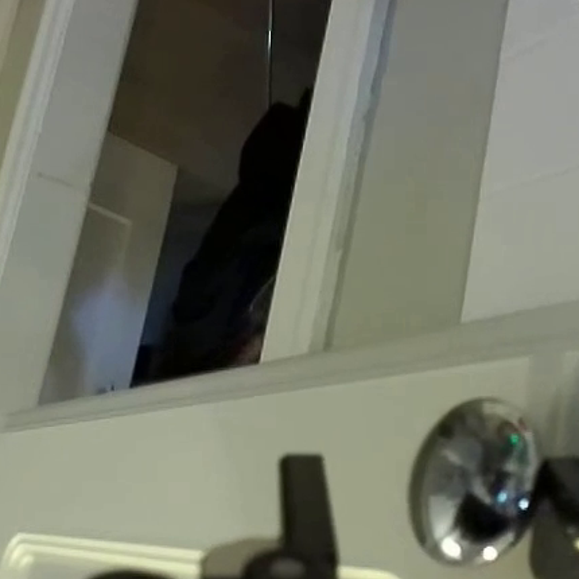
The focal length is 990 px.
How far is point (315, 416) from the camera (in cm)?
25.1
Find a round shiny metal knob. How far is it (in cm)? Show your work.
Pixel: (478, 462)
Edges: (458, 565), (489, 399)
Size in the image = sqrt((489 - 458)^2 + (565 - 399)^2) = 169 px
Real size: about 3.1 cm
Distance from the camera = focal length * real size / size in the image = 990 * 3.1 / 169 = 18.2 cm
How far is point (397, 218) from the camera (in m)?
0.800
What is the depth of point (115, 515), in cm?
33.5
